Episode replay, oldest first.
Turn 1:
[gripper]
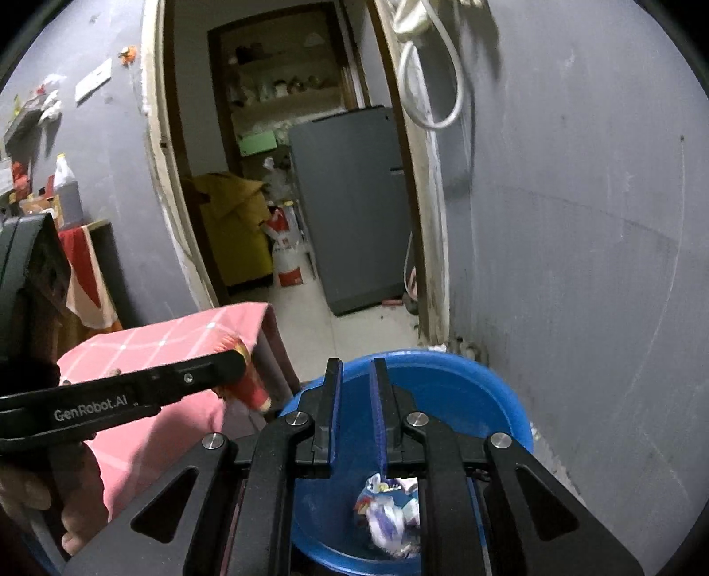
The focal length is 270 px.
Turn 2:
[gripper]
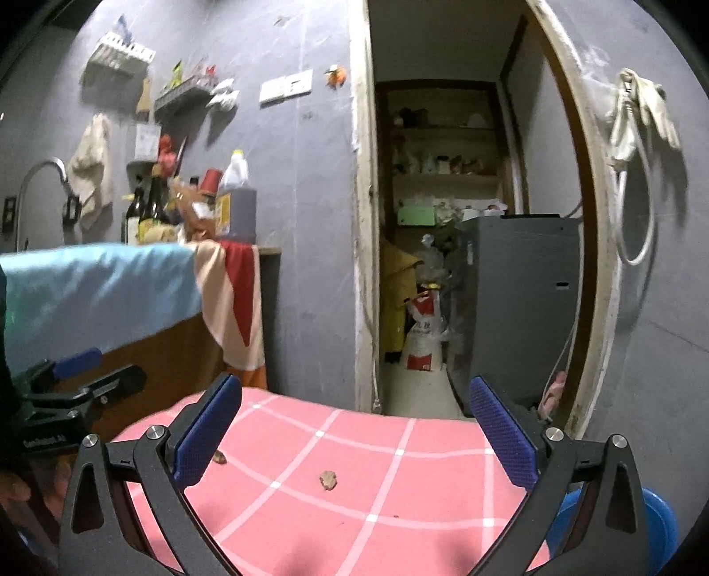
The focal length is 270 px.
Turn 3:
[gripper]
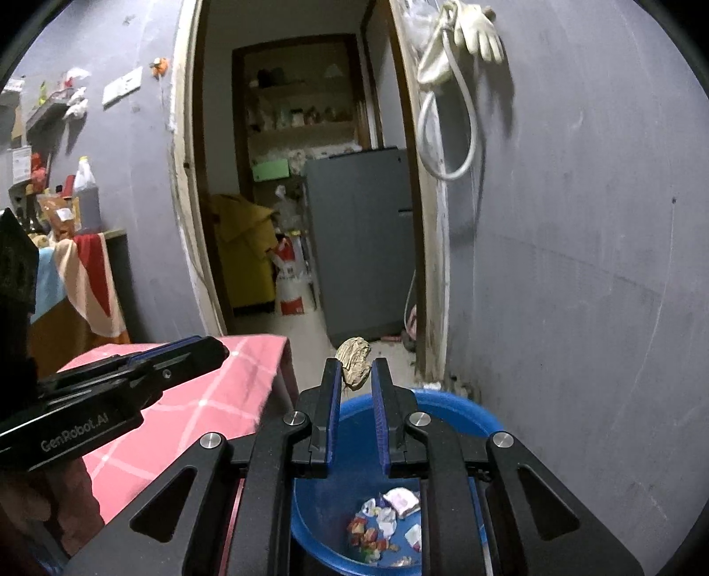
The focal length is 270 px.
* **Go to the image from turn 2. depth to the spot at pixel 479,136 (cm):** 159.5
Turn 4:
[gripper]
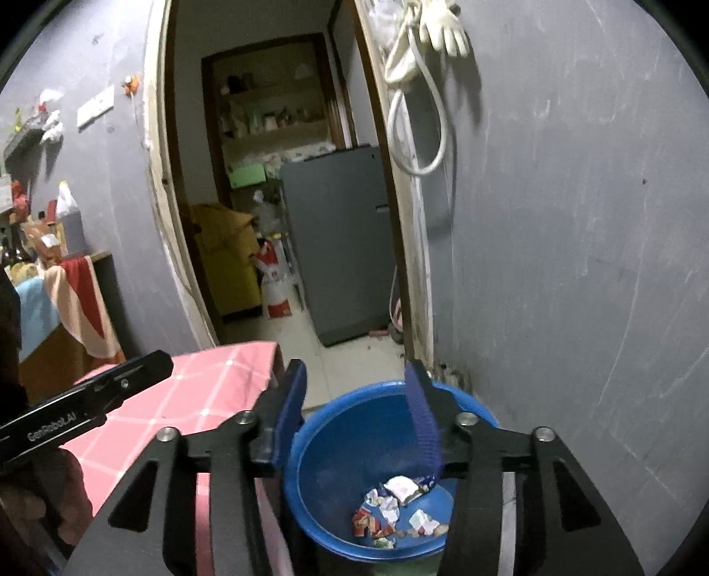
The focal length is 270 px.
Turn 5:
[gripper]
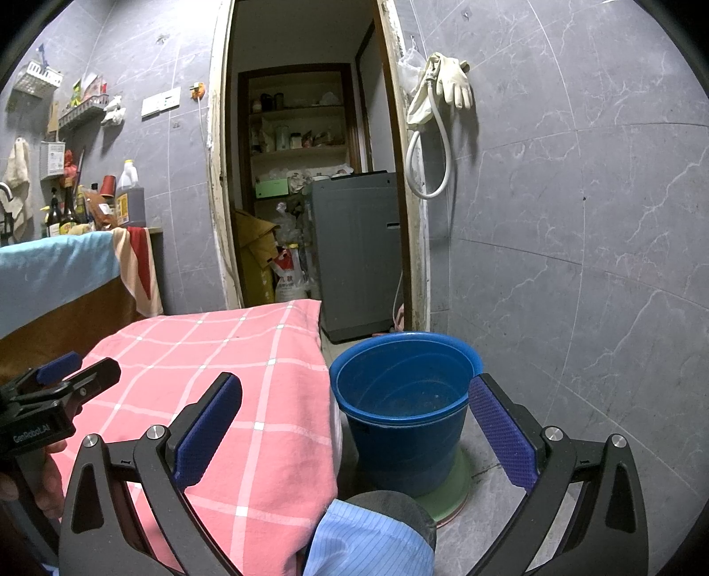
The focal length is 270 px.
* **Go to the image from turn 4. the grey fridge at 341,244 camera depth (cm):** 112.6
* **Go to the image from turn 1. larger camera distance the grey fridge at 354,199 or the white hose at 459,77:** grey fridge
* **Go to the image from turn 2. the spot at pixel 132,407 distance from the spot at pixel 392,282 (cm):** 143.8
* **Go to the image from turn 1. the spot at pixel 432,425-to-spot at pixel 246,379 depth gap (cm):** 7.6
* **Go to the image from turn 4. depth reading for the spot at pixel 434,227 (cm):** 79.1
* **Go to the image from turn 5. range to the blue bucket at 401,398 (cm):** 59.6
